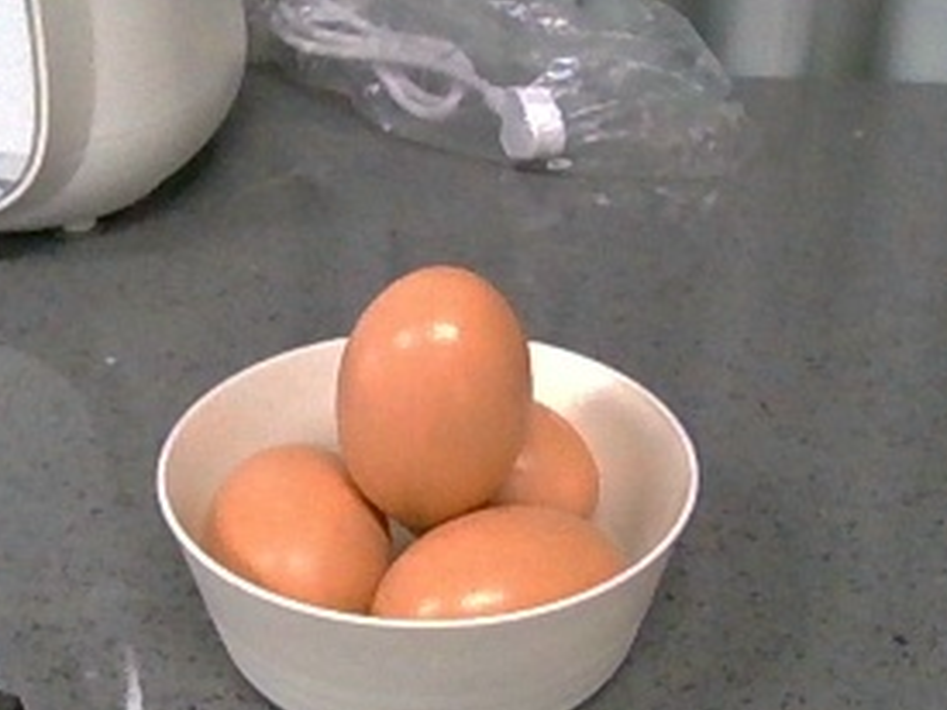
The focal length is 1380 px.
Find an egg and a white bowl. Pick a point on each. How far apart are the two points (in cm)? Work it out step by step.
Egg: pixel (435, 360), depth ≈ 28.4 cm
White bowl: pixel (373, 680), depth ≈ 27.1 cm
Gap across the image ≈ 6.5 cm
Depth gap = 28.4 - 27.1 = 1.3 cm
Total distance = √(gap across the image² + depth gap²) = √(6.5² + 1.3²) = 6.6 cm
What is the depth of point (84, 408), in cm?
41.7
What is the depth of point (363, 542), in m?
0.296
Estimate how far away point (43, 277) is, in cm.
49.6
